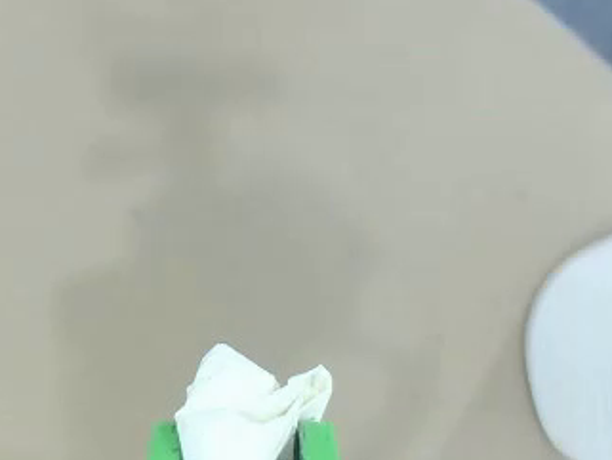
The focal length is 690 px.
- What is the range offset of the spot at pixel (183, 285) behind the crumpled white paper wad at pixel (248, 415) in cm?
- 18.7 centimeters, approximately.
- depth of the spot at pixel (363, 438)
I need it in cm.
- I'd estimate 34.7 centimeters.
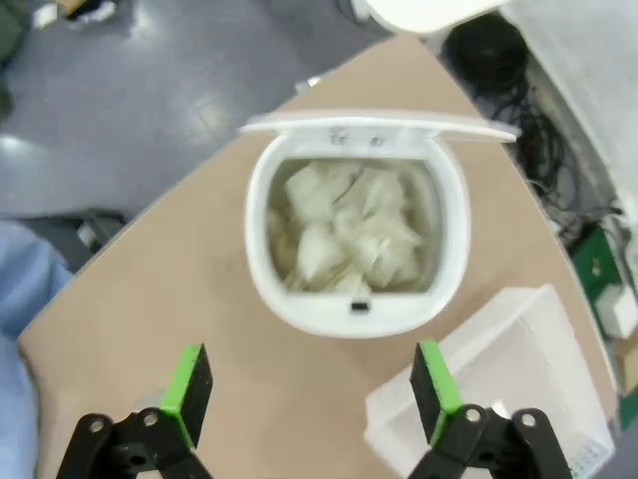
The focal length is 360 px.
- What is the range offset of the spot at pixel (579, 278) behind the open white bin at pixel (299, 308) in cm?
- 88.0 centimeters, approximately.
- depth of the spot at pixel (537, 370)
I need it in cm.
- I'd estimate 35.5 centimeters.
